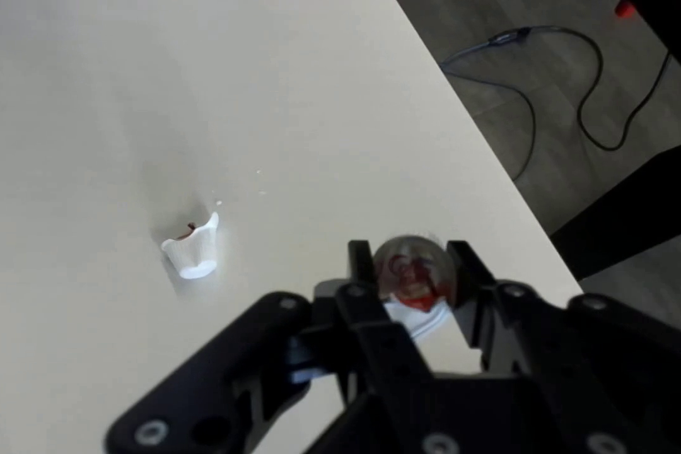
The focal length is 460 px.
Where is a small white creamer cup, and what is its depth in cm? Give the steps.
Pixel: (191, 251)
Opposite edges: (191, 234), (212, 271)
Span in pixels = sqrt((212 - 191)^2 + (271 - 234)^2) = 43 px
Real span: about 3.0 cm
Depth = focal length * real span / span in pixels = 460 * 3.0 / 43 = 32.1 cm
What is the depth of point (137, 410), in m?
0.08
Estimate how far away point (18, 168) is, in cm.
38.3
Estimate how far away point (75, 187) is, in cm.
37.4
